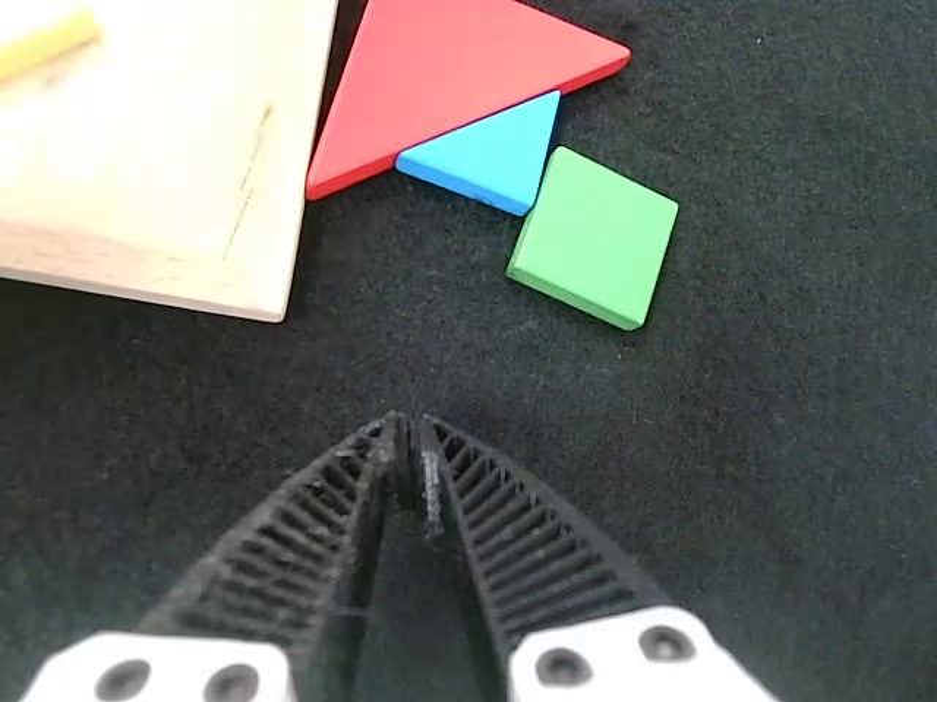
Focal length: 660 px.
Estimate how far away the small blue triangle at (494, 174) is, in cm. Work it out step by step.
Actual size ≈ 2.4 cm
Endpoints: (474, 123), (510, 213)
Apparent size = √((510 - 474)² + (213 - 123)²) = 97 px
Depth = focal length × actual size / apparent size = 660 × 2.4 / 97 = 16.3 cm
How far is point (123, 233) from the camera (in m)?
0.14
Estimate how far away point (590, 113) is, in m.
0.18
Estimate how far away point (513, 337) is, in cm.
16.1
